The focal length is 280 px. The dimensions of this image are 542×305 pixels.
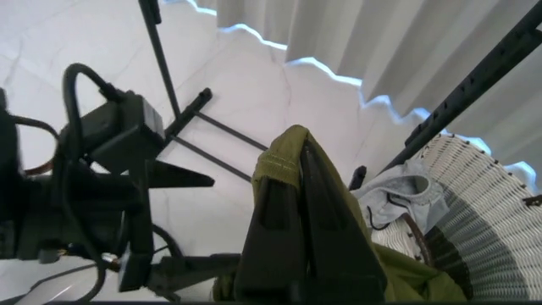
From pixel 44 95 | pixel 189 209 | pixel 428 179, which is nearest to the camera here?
pixel 428 179

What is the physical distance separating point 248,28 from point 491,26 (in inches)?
40.57

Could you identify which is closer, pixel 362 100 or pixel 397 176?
pixel 397 176

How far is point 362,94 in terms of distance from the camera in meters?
1.292

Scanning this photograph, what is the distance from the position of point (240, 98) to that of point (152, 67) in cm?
43.4

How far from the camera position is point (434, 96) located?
1146mm

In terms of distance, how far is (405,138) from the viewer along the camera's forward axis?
3.935ft

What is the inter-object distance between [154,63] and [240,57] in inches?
15.92

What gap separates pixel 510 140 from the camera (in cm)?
108.7

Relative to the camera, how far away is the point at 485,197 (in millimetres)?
654

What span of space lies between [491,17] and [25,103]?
1693 millimetres

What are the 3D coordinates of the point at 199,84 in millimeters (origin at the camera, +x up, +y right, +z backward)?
(305, -308, -1231)

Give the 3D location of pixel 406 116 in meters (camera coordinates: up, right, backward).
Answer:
(0.164, 0.635, -1.246)

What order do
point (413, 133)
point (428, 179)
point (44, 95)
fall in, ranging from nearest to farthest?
1. point (428, 179)
2. point (413, 133)
3. point (44, 95)

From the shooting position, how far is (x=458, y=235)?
75.7 cm

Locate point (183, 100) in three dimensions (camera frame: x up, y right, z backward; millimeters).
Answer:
(222, -363, -1175)

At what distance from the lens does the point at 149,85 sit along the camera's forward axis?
47.24 inches

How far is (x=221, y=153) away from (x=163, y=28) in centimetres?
79.6

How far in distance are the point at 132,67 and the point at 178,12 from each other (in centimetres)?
45.6

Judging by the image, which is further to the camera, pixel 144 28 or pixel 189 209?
pixel 144 28

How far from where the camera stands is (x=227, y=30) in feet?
4.706

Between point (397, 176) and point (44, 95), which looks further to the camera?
point (44, 95)

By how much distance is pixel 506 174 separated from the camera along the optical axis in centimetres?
59.6
